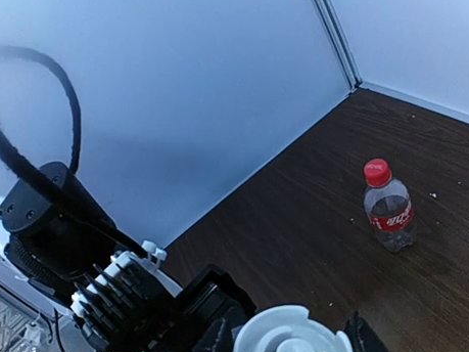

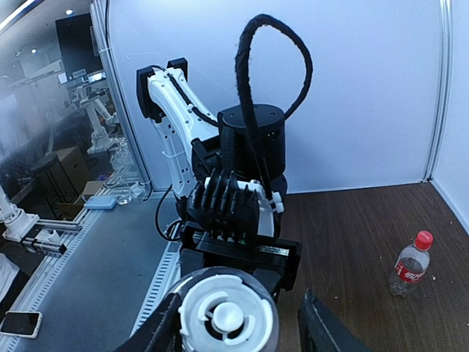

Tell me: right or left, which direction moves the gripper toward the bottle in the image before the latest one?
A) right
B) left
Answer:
A) right
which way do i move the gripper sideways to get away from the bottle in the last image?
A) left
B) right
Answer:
A) left
